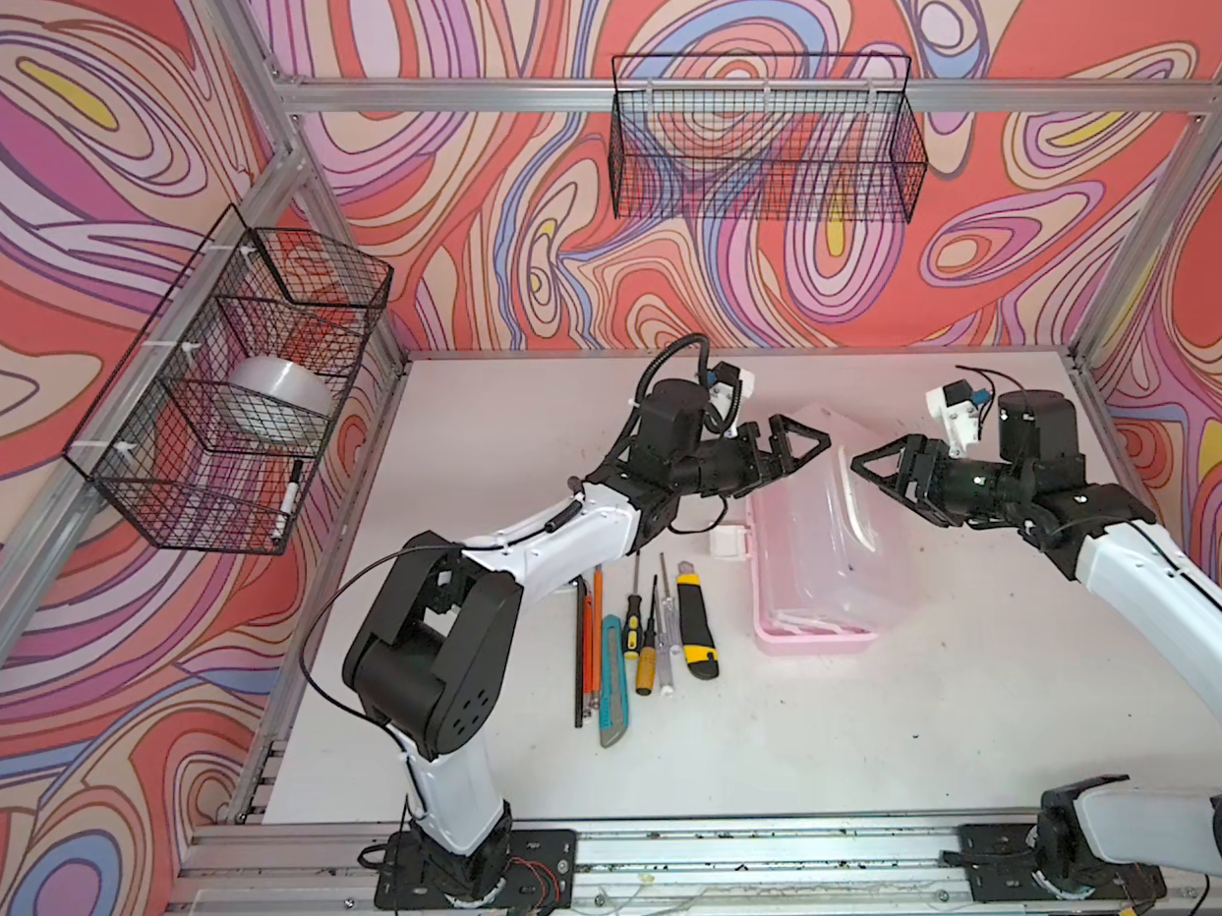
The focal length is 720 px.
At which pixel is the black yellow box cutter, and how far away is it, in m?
(702, 656), 0.887 m
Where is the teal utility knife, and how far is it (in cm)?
(613, 714), 83.9 cm
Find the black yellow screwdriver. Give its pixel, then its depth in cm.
(632, 629), 89.7 cm
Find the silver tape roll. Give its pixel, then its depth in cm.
(288, 378), 75.1 cm
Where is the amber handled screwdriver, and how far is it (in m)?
(646, 671), 0.866 m
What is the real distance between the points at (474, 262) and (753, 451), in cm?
63.2
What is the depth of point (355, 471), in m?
1.135
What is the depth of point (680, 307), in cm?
121.8
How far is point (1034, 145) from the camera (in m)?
1.011
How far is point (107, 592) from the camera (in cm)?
67.5
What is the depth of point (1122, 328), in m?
1.189
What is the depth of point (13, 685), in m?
0.583
